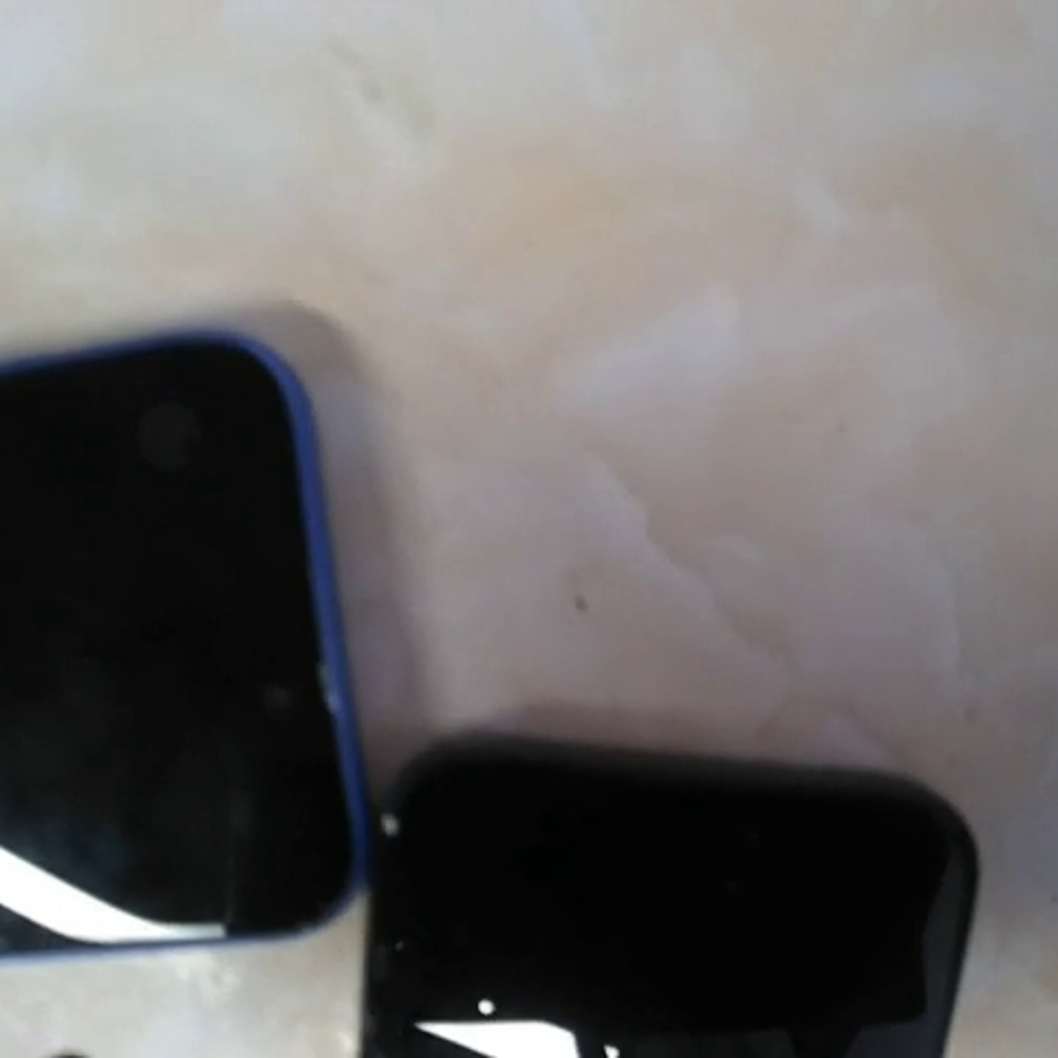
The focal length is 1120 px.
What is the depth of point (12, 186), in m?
0.128
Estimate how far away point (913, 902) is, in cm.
12.9
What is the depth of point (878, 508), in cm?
13.6
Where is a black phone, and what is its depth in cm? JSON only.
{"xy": [666, 904], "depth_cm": 12.7}
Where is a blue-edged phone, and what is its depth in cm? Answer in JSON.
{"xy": [104, 662], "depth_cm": 12.3}
